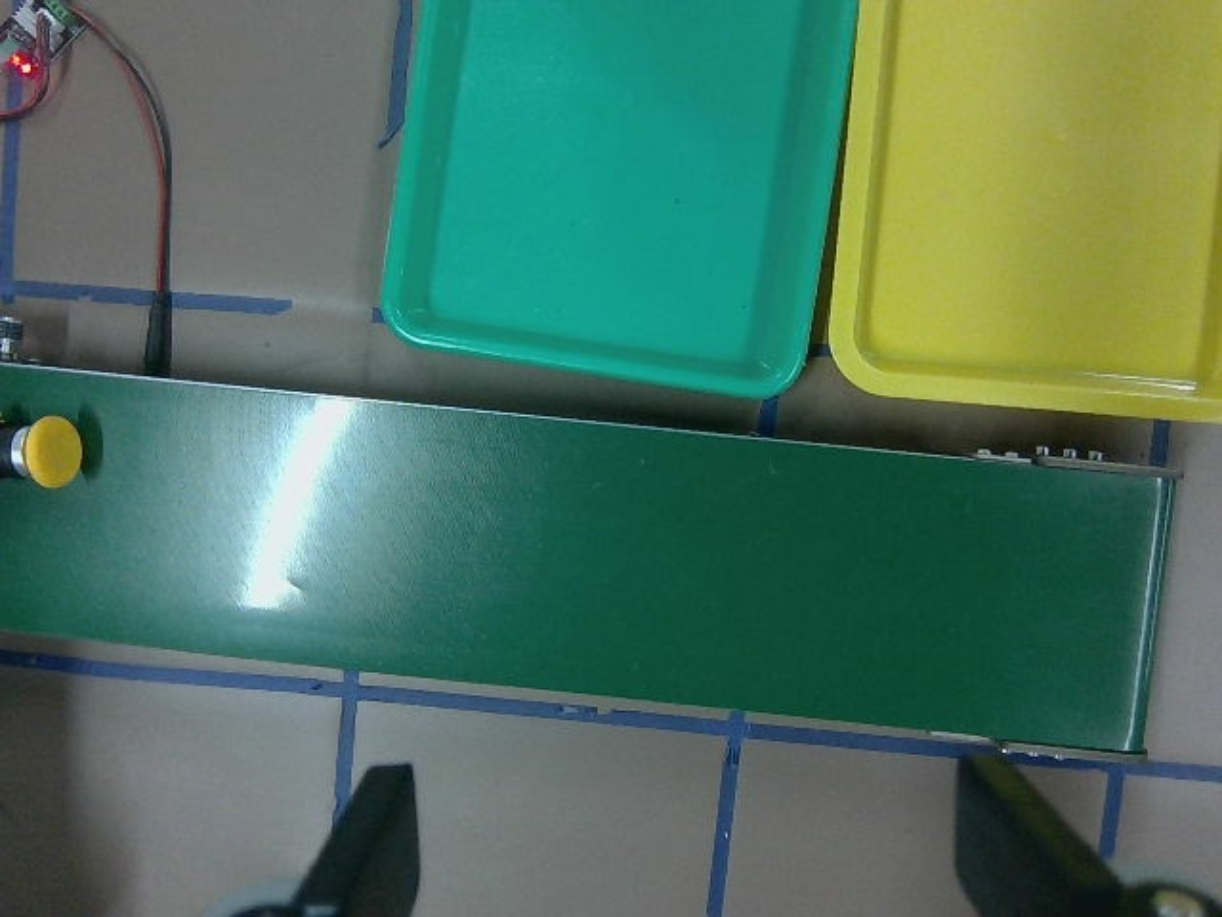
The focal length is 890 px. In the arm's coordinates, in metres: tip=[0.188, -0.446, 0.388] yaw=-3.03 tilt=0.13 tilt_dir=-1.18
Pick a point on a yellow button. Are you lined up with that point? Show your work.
Yellow button: at (52, 440)
Where the gripper would land: (661, 571)
Gap right in the picture ≈ -0.322 m
Gap up in the picture ≈ 0.077 m
Picture right, in the arm's axes = (cos(yaw), sin(yaw)) = (cos(-3.03), sin(-3.03)) = (-0.994, -0.111)
Picture up, in the arm's axes = (-sin(yaw), cos(yaw)) = (0.111, -0.994)
Move = gap right * picture right + gap up * picture up = -0.322 * (-0.994, -0.111) + 0.077 * (0.111, -0.994) = (0.329, -0.041) m
Target = tip + move = (0.188, -0.446) + (0.329, -0.041) = (0.517, -0.487) m
Distance to move = sqrt(0.329^2 + (-0.041)^2) = 0.332 m
Lined up (within 0.02 m)? 0.332 >= 0.02, so no
